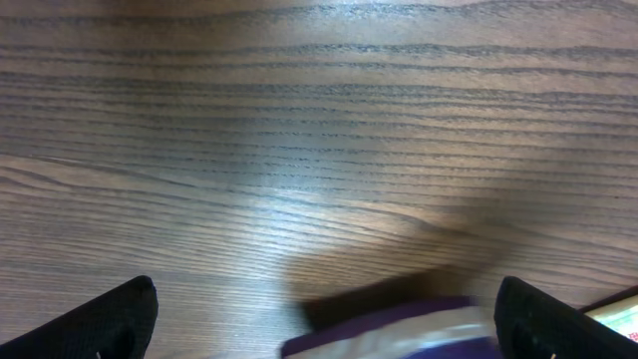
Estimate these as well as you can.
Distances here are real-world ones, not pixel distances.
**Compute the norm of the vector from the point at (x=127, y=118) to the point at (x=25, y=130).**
around 4.5 cm

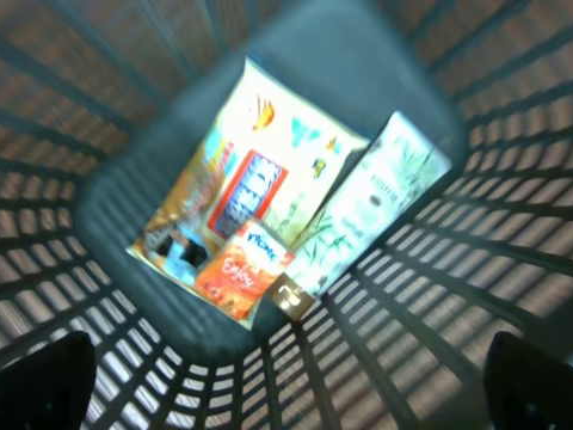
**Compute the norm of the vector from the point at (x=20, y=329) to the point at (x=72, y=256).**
around 10.0 cm

